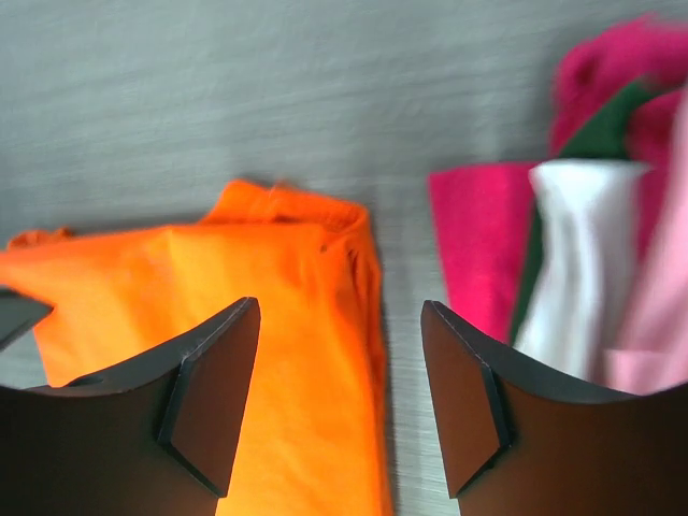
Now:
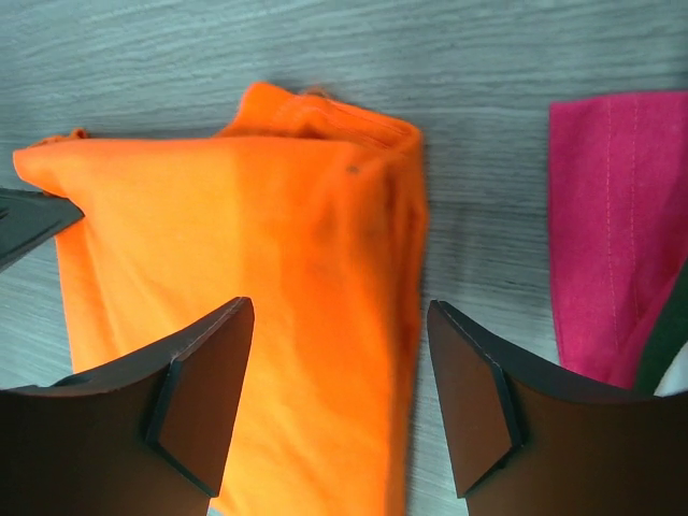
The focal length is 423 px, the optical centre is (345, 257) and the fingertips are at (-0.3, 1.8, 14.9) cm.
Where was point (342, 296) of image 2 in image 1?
[323, 348]
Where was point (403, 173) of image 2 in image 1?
[360, 245]
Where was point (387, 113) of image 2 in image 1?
[341, 198]
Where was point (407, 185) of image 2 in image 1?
[362, 253]
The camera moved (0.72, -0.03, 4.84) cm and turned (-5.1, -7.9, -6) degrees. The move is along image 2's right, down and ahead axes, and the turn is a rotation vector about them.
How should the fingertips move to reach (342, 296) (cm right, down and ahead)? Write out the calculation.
In image 1: (323, 348)
Lens distortion: too large to triangulate
Depth by eye ≈ 16.7 cm
Right of the camera = (x - centre x) · depth / focal length = (342 - 345) · 16.7 / 423 = -0.1 cm
Down from the camera = (y - centre y) · depth / focal length = (296 - 257) · 16.7 / 423 = 1.5 cm
Offset = (right, down, depth) - fingertips = (-0.1, 1.5, 16.7) - (-0.3, 1.8, 14.9) = (0.2, -0.3, 1.8) cm
Would the fingertips close on that exact spot? maybe
